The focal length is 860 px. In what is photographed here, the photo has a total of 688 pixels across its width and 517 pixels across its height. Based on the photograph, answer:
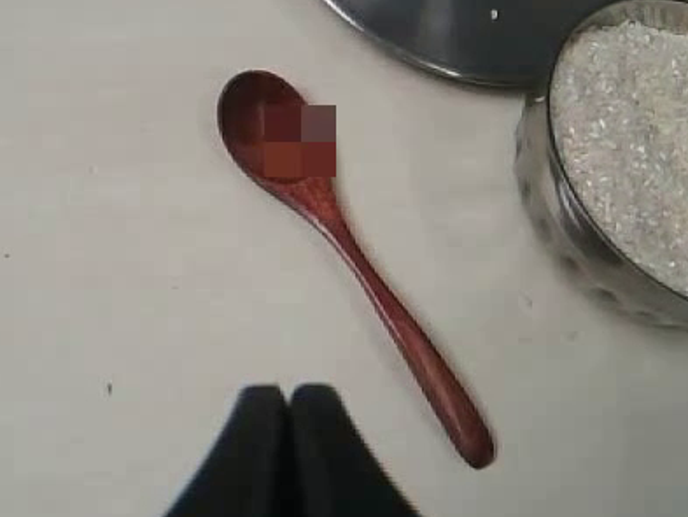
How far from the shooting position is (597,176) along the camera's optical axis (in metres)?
0.330

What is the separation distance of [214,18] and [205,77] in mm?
31

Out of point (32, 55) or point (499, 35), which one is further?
point (499, 35)

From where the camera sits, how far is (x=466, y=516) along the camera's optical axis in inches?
12.91

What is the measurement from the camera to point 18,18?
0.338 meters

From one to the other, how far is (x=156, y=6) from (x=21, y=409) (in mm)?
178

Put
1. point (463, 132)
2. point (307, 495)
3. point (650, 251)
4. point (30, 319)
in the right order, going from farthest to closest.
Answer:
point (463, 132) → point (650, 251) → point (30, 319) → point (307, 495)

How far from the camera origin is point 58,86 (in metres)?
0.334

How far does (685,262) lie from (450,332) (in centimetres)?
9.0

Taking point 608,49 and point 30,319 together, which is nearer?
point 30,319

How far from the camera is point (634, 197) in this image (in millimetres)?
335

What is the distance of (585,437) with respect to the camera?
1.167 feet

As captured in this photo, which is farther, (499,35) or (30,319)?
(499,35)

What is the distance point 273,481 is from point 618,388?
30.4 cm

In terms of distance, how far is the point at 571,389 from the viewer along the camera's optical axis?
1.186 ft

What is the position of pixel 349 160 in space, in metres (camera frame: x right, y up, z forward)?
(0.002, 0.042, 0.366)

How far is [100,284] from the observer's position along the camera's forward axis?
1.025 ft

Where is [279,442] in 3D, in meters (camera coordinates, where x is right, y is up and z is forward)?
(-0.007, -0.021, 0.098)

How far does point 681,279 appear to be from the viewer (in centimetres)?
32.7

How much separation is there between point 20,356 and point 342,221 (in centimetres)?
13.3

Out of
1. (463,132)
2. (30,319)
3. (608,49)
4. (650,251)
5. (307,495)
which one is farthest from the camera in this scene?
(463,132)

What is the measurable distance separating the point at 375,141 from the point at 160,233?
0.345ft

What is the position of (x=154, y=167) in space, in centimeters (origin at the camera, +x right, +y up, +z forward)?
(-7.5, 3.6, 33.6)
